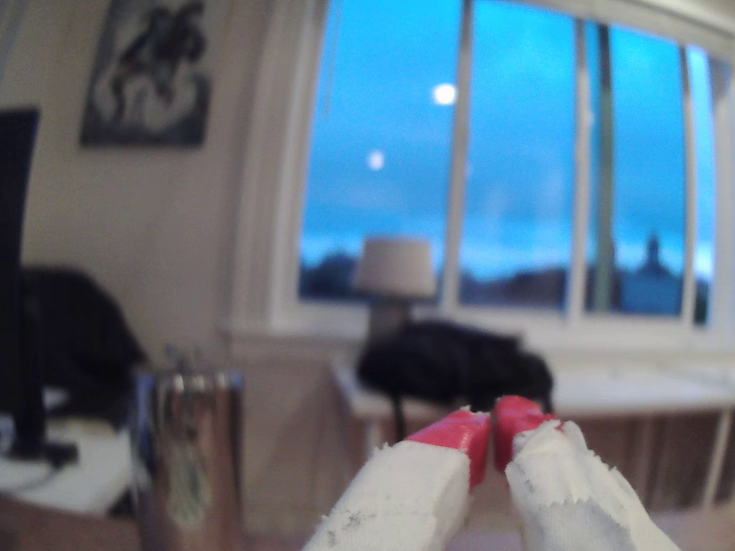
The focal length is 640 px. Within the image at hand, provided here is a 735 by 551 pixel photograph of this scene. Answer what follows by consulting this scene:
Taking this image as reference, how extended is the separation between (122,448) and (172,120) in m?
0.981

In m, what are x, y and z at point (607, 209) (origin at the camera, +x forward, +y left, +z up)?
(1.721, -0.689, 0.196)

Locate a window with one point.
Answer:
(509, 174)

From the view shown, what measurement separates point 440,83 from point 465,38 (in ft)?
0.548

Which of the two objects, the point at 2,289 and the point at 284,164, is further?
the point at 284,164

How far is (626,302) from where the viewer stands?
1.741 m

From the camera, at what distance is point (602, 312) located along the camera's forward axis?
1.734 m

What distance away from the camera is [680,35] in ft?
5.433

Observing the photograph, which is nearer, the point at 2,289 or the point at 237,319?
the point at 2,289

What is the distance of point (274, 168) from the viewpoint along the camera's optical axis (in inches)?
60.58

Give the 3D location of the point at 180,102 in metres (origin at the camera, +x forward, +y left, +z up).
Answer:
(1.496, 0.493, 0.445)

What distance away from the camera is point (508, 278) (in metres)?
1.695

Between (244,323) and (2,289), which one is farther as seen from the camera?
(244,323)

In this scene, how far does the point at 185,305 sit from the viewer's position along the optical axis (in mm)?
1526

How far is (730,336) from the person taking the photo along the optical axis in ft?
5.652

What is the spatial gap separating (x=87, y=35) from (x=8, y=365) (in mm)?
1212

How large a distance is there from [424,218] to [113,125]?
88.1 cm

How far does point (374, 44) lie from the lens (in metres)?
1.608
